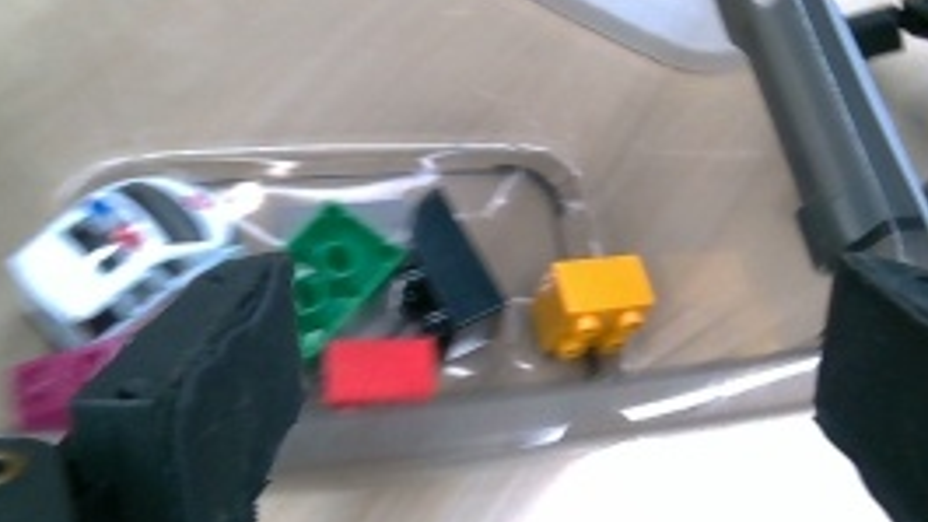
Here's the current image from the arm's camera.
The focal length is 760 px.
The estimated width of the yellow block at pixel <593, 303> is 4.1 centimetres.
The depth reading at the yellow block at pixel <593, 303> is 25.1 centimetres.
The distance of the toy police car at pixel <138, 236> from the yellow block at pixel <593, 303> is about 14.1 centimetres.
